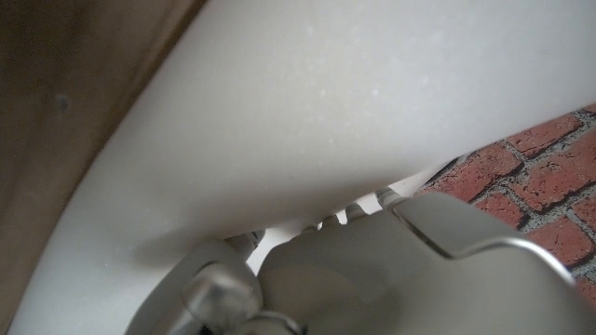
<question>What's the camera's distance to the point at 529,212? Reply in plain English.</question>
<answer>The camera is separated from the point at 529,212 by 32.8 cm.</answer>
